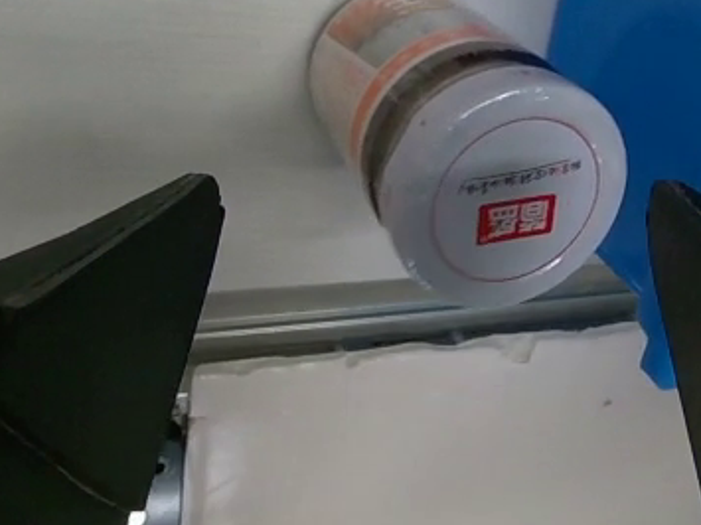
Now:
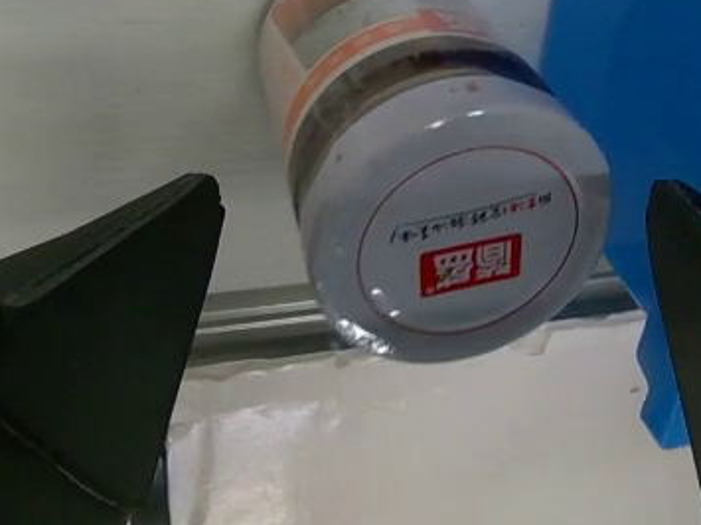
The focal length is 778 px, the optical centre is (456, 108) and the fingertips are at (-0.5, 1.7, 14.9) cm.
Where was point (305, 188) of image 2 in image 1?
[386, 153]
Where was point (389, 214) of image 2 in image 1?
[459, 169]
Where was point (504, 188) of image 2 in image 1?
[545, 154]
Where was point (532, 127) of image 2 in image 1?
[568, 104]
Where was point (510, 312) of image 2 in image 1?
[541, 266]
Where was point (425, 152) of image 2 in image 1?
[488, 120]
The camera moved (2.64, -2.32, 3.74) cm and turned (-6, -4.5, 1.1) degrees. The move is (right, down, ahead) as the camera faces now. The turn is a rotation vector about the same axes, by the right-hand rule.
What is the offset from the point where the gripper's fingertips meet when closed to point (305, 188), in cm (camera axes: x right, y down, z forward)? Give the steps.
Same point in image 1: (386, 153)
Lens distortion: small
Corrected for the turn = (386, 153) rotated by (6, 4.5, -1.1) degrees = (447, 72)
Parallax in x = 447 − 305 = 142 px
Pixels from centre = 447 − 456 = -9 px
Depth = (focal length × move right − pixels from centre × move ahead) / parallax = (778 × 2.64 − (-9) × 3.74) / 142 = (2053.92 − (-33.66)) / 142 = 2087.58 / 142 = 14.7 cm
Right of the camera = (x − centre x) × depth / focal length = (305 − 456) × 14.7 / 778 = -2.9 cm
Down from the camera = (y − centre y) × depth / focal length = (188 − 108) × 14.7 / 778 = 1.5 cm
From the fingertips = (right, down, depth) − fingertips = (-2.9, 1.5, 14.7) − (-0.5, 1.7, 14.9) = (-2.4, -0.2, -0.2) cm
Between the fingers? maybe
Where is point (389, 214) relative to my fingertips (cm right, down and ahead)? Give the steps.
Same point in image 1: (459, 169)
Lens distortion: small
Corrected for the turn = (459, 169) rotated by (6, 4.5, -1.1) degrees = (521, 87)
Parallax in x = 521 − 389 = 132 px
Pixels from centre = 521 − 456 = 65 px
Depth = (focal length × move right − pixels from centre × move ahead) / parallax = (778 × 2.64 − 65 × 3.74) / 132 = (2053.92 − 243.1) / 132 = 1810.82 / 132 = 13.7 cm
Right of the camera = (x − centre x) × depth / focal length = (389 − 456) × 13.7 / 778 = -1.2 cm
Down from the camera = (y − centre y) × depth / focal length = (214 − 108) × 13.7 / 778 = 1.9 cm
From the fingertips = (right, down, depth) − fingertips = (-1.2, 1.9, 13.7) − (-0.5, 1.7, 14.9) = (-0.7, 0.2, -1.2) cm
Between the fingers? yes
